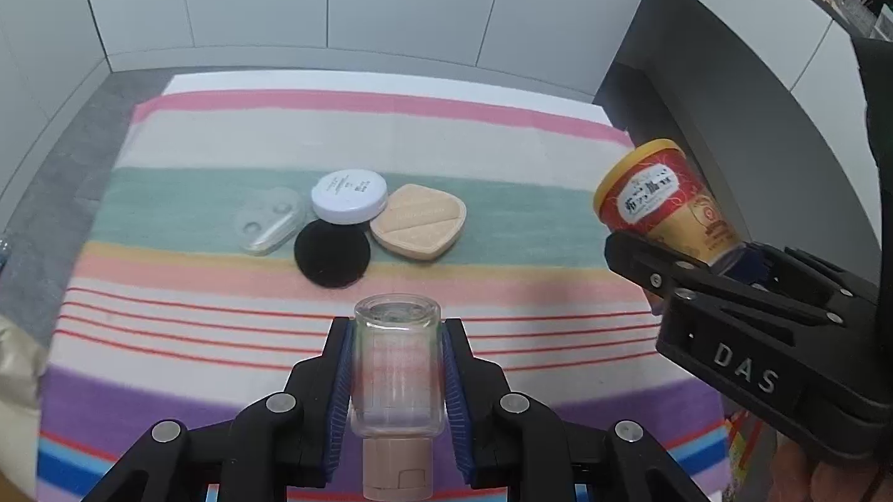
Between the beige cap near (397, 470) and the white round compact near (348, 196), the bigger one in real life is the white round compact.
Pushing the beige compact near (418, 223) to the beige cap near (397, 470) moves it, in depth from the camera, closer
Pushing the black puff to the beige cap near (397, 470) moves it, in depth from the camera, closer
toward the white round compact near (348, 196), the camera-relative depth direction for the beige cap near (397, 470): farther
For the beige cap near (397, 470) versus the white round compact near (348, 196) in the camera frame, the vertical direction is down.
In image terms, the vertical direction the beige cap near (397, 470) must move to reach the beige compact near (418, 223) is up.
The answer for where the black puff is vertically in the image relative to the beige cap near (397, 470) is up.
